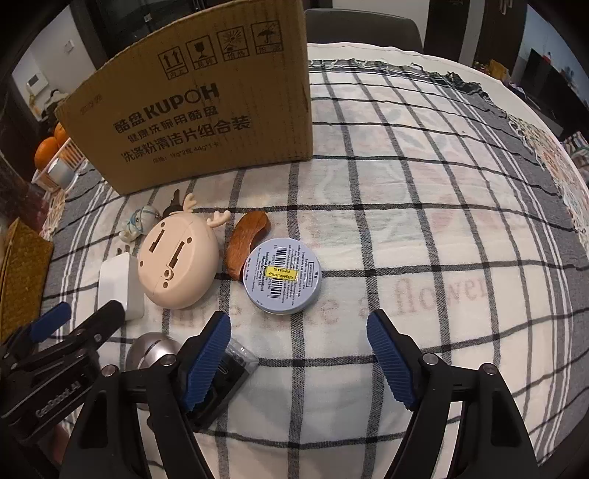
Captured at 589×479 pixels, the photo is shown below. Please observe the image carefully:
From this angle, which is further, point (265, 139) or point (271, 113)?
point (265, 139)

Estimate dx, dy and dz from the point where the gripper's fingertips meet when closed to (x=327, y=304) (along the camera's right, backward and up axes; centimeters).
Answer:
(1.8, -1.6, 0.3)

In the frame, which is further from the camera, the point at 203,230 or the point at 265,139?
the point at 265,139

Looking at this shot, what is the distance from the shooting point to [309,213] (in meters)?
0.174

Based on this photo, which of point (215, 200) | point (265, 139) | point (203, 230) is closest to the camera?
point (203, 230)

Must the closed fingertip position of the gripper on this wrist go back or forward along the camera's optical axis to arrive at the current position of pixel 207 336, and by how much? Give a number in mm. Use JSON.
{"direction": "back", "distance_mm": 41}

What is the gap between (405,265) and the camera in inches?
5.92

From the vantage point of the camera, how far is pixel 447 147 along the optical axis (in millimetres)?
197

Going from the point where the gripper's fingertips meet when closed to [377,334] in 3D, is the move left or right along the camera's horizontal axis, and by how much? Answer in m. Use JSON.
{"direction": "right", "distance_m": 0.037}

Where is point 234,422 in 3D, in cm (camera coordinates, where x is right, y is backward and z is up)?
(-4.2, -11.6, -11.3)

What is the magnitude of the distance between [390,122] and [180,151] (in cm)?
22.7

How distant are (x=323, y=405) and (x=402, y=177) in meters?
0.193

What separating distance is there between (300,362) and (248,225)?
0.332ft

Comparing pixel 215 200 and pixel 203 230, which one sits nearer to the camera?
pixel 203 230

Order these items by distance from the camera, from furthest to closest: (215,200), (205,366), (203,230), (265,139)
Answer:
1. (215,200)
2. (265,139)
3. (203,230)
4. (205,366)

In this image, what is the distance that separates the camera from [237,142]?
0.542 feet

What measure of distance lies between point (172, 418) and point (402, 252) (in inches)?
6.49

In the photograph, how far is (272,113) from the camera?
14.2 centimetres

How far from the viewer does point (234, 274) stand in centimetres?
14.8

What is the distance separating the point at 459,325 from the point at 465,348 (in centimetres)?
1.9

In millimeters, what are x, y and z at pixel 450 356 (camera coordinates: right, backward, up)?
(106, -120, -71)

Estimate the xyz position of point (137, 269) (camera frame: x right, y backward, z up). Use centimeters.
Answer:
(-13.8, -15.9, -1.4)

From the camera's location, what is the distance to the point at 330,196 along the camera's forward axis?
17.9cm

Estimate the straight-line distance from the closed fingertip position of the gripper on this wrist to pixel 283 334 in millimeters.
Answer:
22

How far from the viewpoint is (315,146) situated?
0.205 m

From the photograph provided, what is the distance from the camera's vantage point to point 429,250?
0.153 metres

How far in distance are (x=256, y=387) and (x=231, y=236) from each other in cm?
10.6
